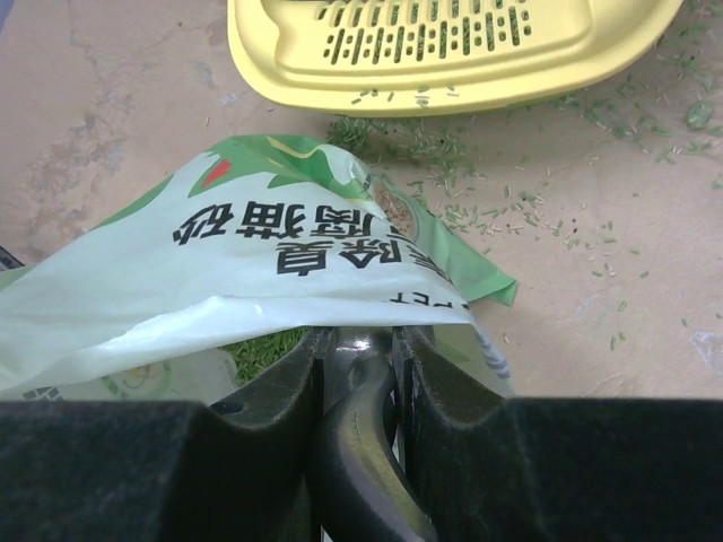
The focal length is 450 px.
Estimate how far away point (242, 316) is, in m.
0.122
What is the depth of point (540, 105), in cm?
32.1
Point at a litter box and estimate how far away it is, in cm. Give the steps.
Pixel: (375, 57)
Endpoints: (234, 58), (635, 58)
Size in the image = 635 - 234 = 401 px
True size ~ 24.4 cm
Distance = focal length * true size / size in the image = 450 * 24.4 / 401 = 27.4 cm
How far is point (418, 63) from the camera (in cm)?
25.2
